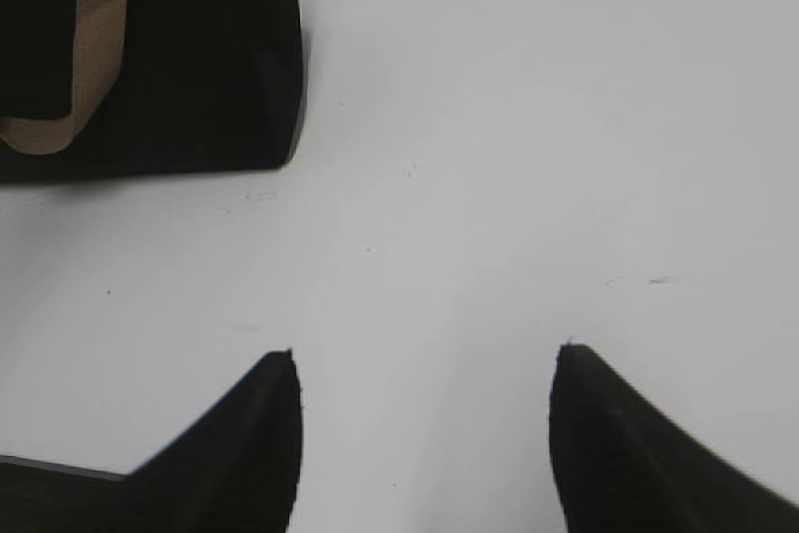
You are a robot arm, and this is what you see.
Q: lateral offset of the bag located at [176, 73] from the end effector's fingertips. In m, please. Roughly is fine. It's 0.14 meters to the left.
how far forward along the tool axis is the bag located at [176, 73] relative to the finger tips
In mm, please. Approx. 307 millimeters.
